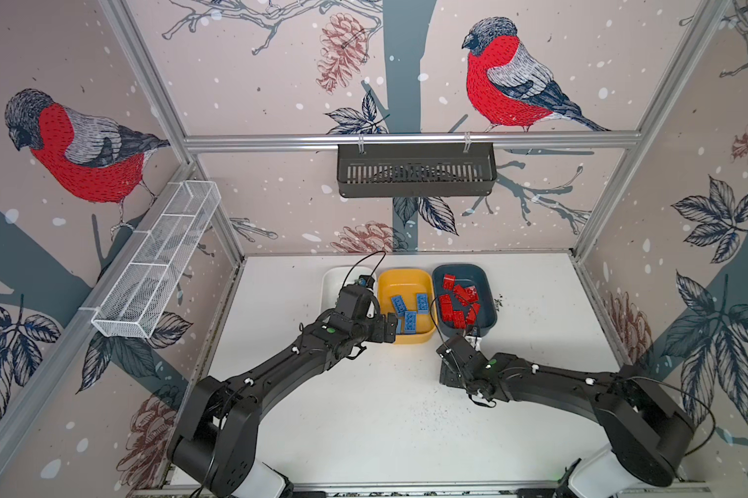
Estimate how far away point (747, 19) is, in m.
0.670
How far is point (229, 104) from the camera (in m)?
0.901
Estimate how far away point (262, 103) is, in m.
0.893
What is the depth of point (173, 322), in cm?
92.8
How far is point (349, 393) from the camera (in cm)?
91.9
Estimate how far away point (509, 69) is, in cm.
85.2
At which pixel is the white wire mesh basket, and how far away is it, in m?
(132, 308), 0.707 m
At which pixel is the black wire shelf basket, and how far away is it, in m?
(389, 171), 1.081 m
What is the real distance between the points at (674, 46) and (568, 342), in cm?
74.0
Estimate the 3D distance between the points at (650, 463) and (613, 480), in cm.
13.7
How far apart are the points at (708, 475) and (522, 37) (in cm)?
105.2
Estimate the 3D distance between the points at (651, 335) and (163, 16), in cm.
136.0
